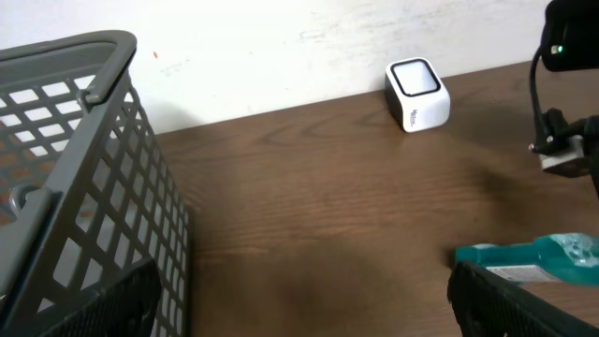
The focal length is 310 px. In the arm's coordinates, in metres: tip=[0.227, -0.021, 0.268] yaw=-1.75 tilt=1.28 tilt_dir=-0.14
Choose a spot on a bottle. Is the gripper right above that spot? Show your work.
Bottle: pixel (558, 258)
Going straight down, the gripper lands: below the picture
Offset right in the picture: about 0.199 m
Offset up in the picture: about 0.088 m
Picture right, in the arm's axes = (cos(yaw), sin(yaw)) = (cos(-1.75), sin(-1.75)) = (-0.178, -0.984)
Picture up, in the arm's axes = (-sin(yaw), cos(yaw)) = (0.984, -0.178)
Move = offset right * picture right + offset up * picture up = 0.199 * (-0.178, -0.984) + 0.088 * (0.984, -0.178) = (0.051, -0.211) m
Goal = tip + move = (0.227, -0.021) + (0.051, -0.211) = (0.278, -0.232) m
Length of the move = sqrt(0.051^2 + (-0.211)^2) = 0.217 m
Lined up (within 0.02 m)? 0.217 >= 0.02, so no
